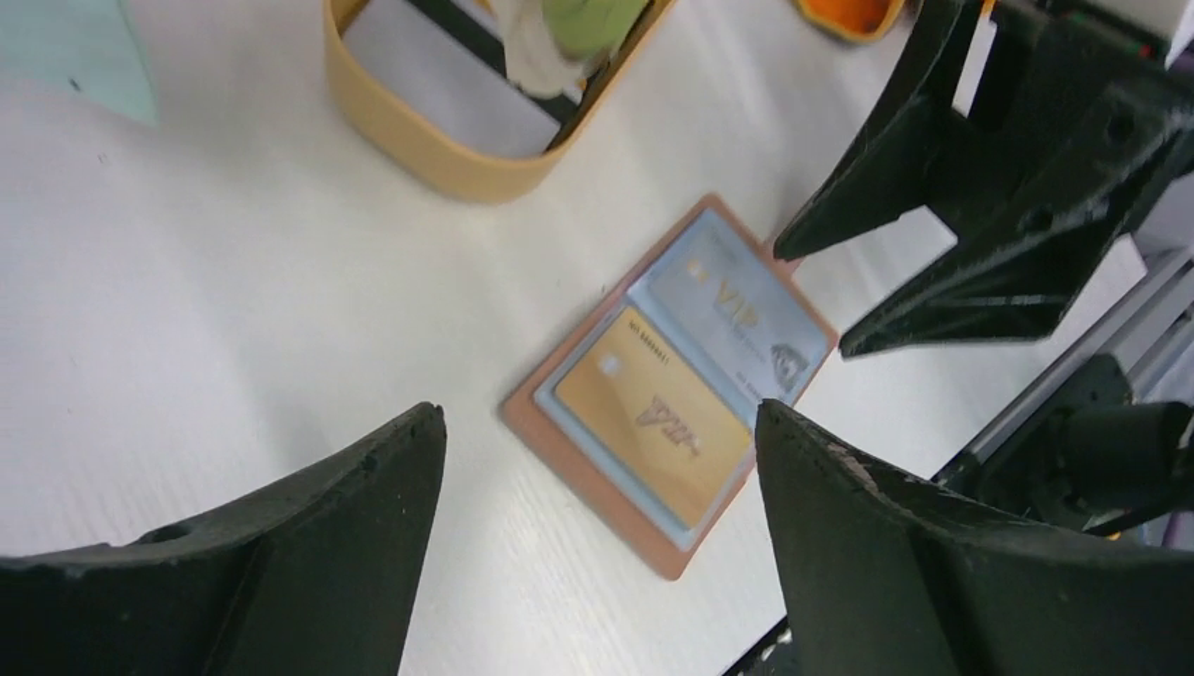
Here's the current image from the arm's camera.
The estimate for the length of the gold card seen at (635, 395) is 0.09 m.
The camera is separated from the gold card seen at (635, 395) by 0.26 m.
